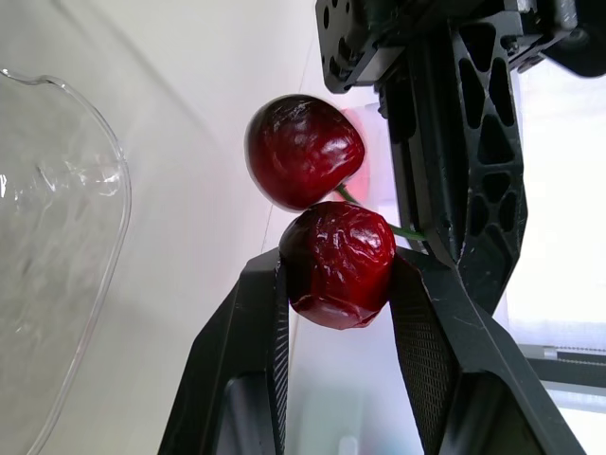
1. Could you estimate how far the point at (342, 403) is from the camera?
roughly 0.367 meters
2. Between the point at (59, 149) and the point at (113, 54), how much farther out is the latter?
roughly 0.032 meters
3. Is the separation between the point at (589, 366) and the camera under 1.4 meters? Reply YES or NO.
YES
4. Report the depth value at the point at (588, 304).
roughly 0.755 meters
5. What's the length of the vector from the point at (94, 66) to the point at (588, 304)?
roughly 0.927 meters
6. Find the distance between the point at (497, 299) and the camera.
roughly 0.096 meters
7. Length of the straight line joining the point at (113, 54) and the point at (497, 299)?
roughly 0.255 meters
